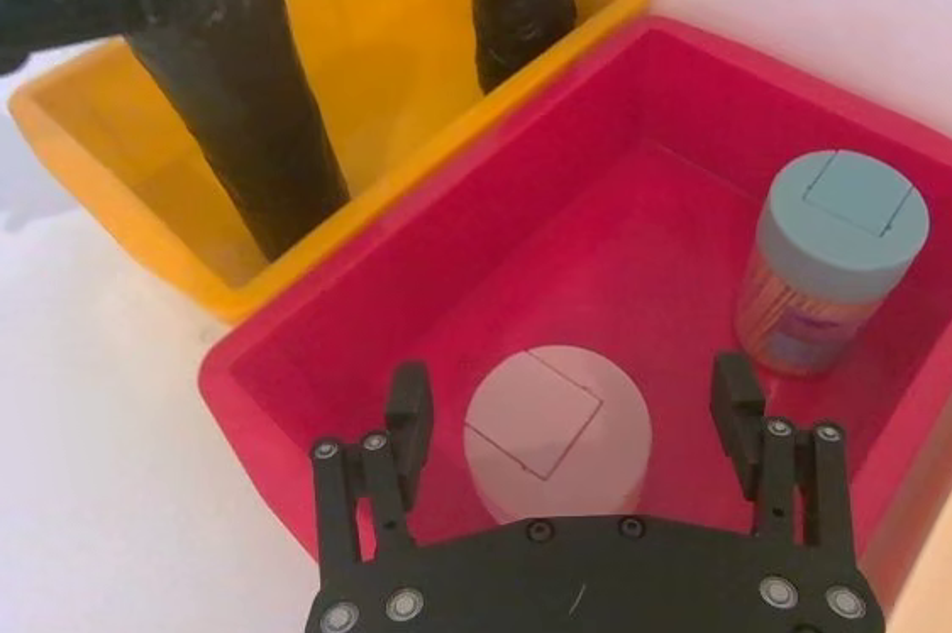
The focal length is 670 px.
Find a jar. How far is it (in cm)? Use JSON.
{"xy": [558, 444], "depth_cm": 17.0}
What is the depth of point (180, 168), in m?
0.34
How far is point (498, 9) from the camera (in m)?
0.29
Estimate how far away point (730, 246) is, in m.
0.30
